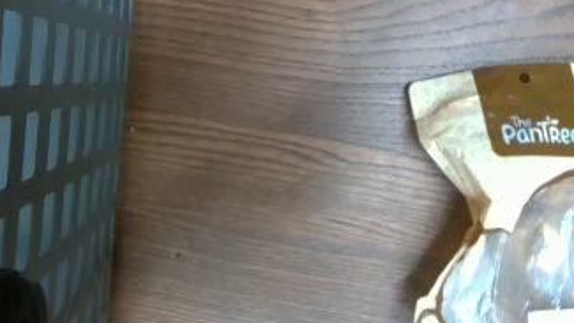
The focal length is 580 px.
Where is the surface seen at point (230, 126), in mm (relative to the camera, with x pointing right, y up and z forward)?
(-40, 26, 409)

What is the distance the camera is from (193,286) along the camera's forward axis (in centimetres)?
42.6

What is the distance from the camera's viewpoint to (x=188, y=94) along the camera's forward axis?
40.8cm

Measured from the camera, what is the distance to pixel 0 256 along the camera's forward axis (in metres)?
0.189

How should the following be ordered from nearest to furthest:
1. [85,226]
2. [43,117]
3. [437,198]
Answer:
[43,117] → [85,226] → [437,198]

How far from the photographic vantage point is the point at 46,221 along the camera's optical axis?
0.245m

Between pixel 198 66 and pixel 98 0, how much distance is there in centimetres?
11.3

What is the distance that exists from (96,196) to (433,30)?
0.810 feet

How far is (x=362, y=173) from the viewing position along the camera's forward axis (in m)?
0.409

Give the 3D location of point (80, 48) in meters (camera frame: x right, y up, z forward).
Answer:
(-0.099, 0.054, 0.274)

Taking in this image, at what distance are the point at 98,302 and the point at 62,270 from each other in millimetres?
95

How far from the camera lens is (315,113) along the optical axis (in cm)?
40.5

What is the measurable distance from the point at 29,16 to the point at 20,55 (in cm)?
1.6

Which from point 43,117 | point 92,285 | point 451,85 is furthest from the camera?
point 451,85

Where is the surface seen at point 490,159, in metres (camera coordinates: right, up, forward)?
(0.125, 0.001, 0.351)

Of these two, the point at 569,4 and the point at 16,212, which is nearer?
the point at 16,212

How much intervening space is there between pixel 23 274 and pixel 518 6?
13.55 inches

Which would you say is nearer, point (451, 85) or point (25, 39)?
point (25, 39)

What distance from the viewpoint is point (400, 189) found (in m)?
0.409

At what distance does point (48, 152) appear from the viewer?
237mm

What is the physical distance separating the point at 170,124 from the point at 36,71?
0.200 meters

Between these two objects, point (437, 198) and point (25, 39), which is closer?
point (25, 39)

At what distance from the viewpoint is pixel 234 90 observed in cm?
40.6
